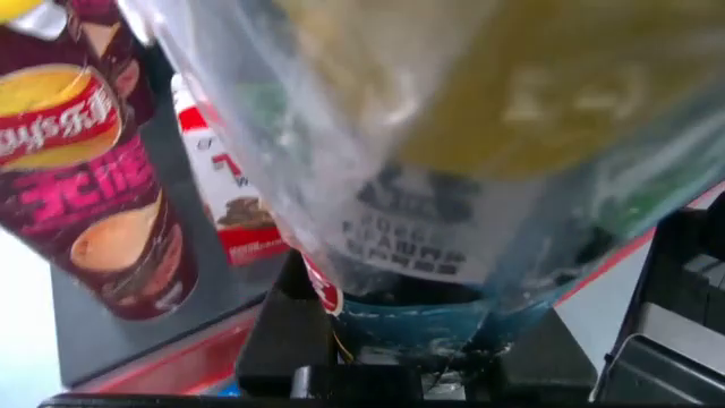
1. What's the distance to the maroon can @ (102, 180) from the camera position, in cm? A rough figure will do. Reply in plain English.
In this image, the depth of the maroon can @ (102, 180) is roughly 16 cm.
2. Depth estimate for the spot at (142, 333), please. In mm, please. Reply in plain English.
The range from the camera to the spot at (142, 333) is 240 mm.
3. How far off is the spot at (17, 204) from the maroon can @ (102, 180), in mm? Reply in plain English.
The estimated distance from the spot at (17, 204) to the maroon can @ (102, 180) is 31 mm.
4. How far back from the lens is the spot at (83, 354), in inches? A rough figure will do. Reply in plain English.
The depth of the spot at (83, 354) is 9 in.
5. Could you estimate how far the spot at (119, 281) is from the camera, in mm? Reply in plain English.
The depth of the spot at (119, 281) is 210 mm.
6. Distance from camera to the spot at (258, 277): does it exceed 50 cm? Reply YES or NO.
NO
